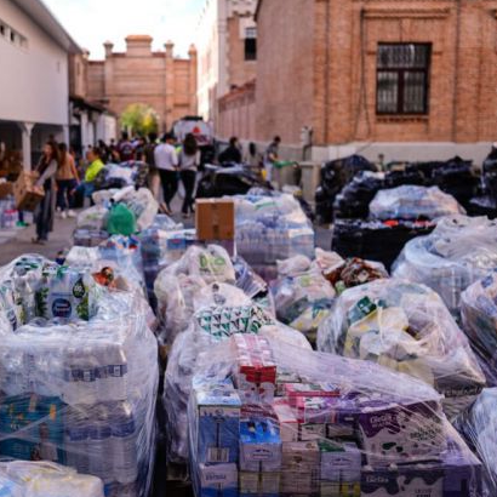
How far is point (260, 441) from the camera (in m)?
2.48
